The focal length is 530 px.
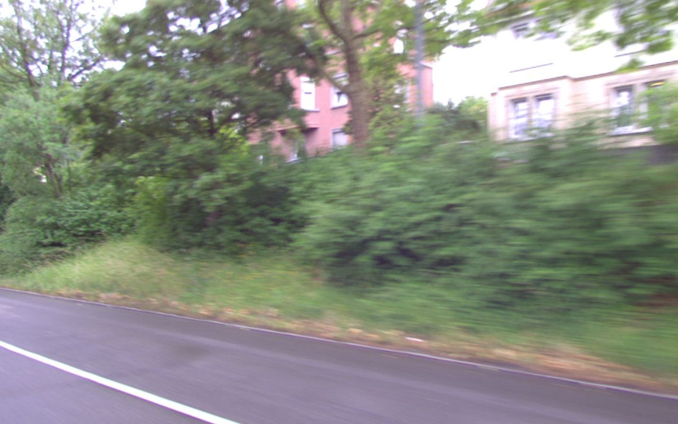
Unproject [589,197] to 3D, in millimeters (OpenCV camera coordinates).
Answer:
(2900, -169, 5870)

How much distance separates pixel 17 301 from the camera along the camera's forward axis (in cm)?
1584

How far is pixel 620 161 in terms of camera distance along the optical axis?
24.5ft

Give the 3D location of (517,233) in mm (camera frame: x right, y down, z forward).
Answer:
(2456, 286, 7036)

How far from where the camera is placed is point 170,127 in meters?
13.3

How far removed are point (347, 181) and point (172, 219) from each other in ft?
26.9

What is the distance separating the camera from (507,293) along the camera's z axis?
691cm

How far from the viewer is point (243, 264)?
12.8 metres

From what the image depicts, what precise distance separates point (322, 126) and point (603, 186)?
87.7ft

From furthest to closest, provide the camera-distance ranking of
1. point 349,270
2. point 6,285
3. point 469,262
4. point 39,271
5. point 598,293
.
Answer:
point 6,285 > point 39,271 > point 349,270 > point 469,262 > point 598,293

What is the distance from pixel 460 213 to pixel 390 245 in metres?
1.18

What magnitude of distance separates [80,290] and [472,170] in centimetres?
1199

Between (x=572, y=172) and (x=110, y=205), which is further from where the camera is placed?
(x=110, y=205)

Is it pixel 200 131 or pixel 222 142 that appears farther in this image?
pixel 200 131

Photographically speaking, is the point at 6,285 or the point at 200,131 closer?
the point at 200,131

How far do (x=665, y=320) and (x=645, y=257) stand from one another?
1202 millimetres

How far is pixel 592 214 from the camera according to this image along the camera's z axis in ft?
19.8

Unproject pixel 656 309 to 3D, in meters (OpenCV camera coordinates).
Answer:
(3.87, 1.15, 6.05)

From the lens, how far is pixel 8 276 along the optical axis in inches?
799

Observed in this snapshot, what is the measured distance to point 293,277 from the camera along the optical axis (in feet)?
35.1

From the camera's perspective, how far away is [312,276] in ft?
35.2

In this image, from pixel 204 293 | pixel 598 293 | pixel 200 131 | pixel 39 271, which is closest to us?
pixel 598 293

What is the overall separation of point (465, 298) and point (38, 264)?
18.1m
